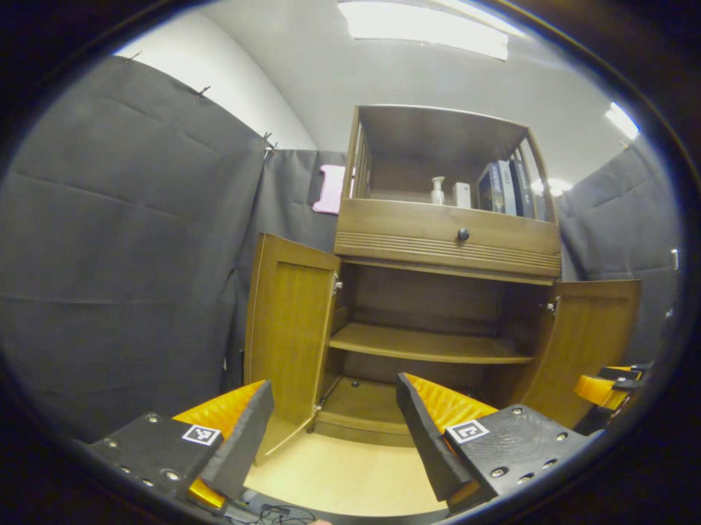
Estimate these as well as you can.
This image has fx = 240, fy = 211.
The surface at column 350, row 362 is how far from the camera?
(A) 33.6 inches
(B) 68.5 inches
A

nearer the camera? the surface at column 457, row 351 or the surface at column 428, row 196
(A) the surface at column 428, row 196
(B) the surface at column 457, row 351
B

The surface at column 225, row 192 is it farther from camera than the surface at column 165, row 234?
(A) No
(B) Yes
B

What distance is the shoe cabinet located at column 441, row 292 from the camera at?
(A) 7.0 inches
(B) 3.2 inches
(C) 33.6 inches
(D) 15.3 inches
C

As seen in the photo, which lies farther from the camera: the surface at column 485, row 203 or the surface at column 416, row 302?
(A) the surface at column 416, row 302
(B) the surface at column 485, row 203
A

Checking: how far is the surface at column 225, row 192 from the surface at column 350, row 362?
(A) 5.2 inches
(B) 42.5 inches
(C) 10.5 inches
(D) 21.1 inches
B

